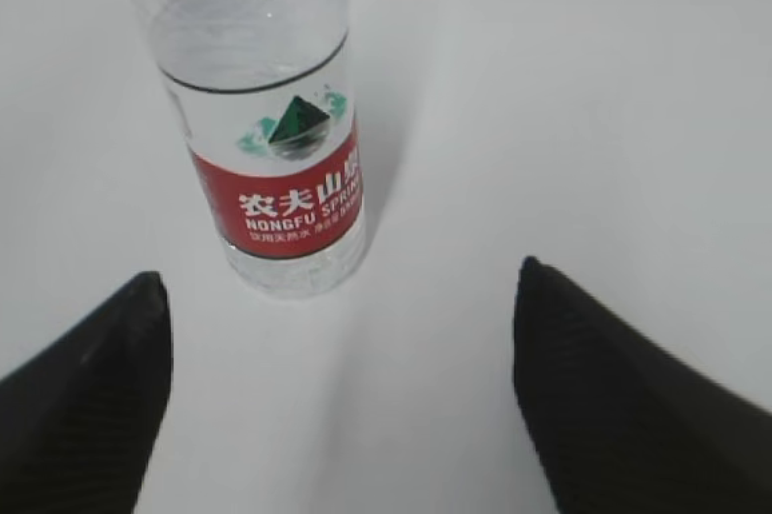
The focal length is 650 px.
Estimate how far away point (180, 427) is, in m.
0.249
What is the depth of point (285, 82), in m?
0.187
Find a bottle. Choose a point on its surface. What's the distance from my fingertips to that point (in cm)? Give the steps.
Where the fingertips would meet: at (341, 307), depth ≈ 12.1 cm
Bottle: at (261, 86), depth ≈ 18.4 cm
Ahead = object depth − fingertip depth = 18.4 − 12.1 = 6.3 cm
Right of the fingertips ≈ -2.3 cm
Down from the fingertips ≈ -4.9 cm
Total distance = √(ahead² + right² + down²) = √(6.3² + (-2.3)² + (-4.9)²) = 8.3 cm
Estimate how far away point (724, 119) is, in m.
0.333
